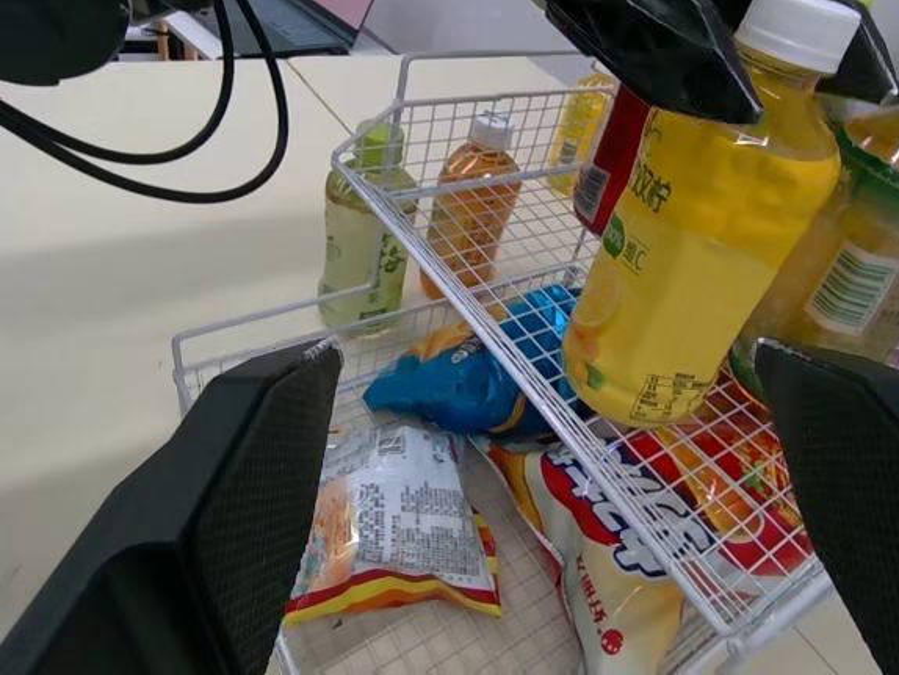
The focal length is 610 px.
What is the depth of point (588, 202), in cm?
33.3
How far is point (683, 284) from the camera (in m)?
0.202
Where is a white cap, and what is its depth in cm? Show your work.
Location: (794, 25)
Edges: (749, 7), (847, 46)
Span in the image = √((847 − 749)² + (46 − 7)²) = 105 px
Physical span ≈ 2.8 cm
Depth = focal length × physical span ÷ span in the image = 610 × 2.8 ÷ 105 = 16.3 cm
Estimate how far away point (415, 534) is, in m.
0.295
